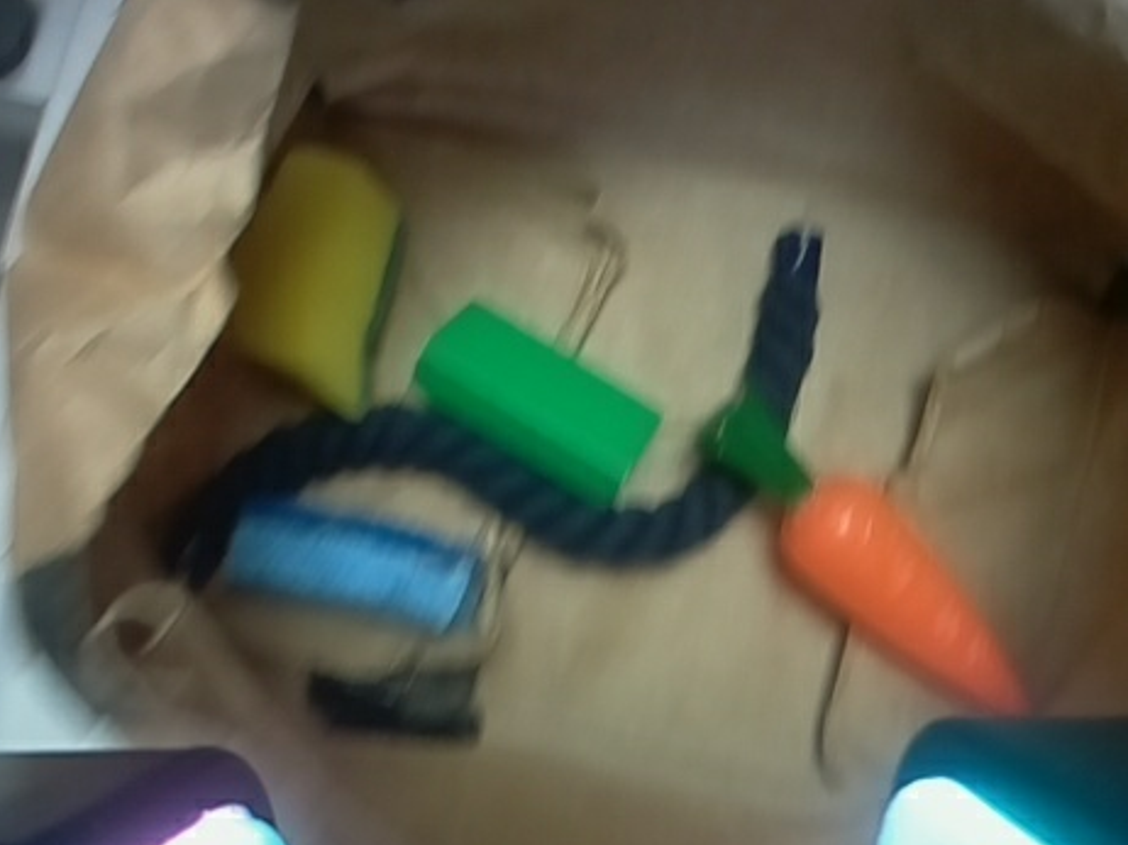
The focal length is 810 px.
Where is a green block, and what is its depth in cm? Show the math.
Position in the image: (501, 382)
Edges: (433, 340), (635, 463)
Size in the image = √((635 − 433)² + (463 − 340)²) = 237 px
Physical size ≈ 6.0 cm
Distance = focal length × physical size / size in the image = 810 × 6.0 / 237 = 20.5 cm
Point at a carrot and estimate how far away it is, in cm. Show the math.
Position in the image: (855, 553)
Edges: (875, 641), (946, 570)
Size in the image = √((946 − 875)² + (641 − 570)²) = 100 px
Physical size ≈ 2.6 cm
Distance = focal length × physical size / size in the image = 810 × 2.6 / 100 = 21.1 cm
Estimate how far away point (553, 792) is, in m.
0.227
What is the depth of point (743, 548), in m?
0.230
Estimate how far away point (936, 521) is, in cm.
22.6
